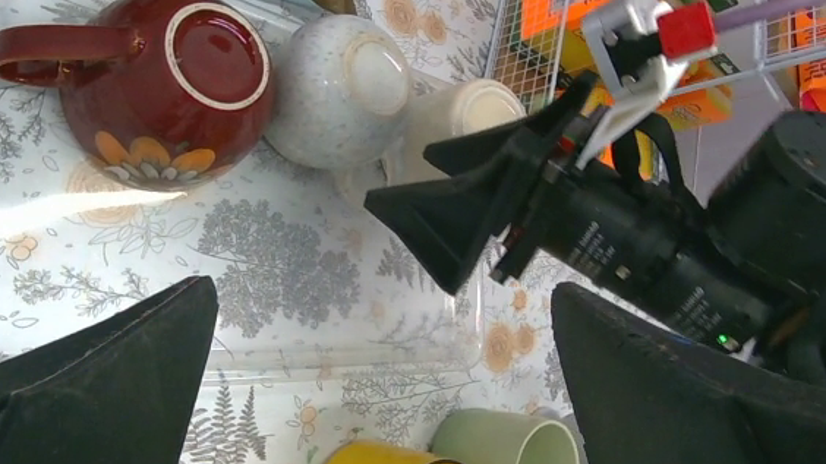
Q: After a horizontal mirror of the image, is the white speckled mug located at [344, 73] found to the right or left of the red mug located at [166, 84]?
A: left
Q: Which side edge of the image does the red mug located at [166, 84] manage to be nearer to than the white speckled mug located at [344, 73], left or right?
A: left
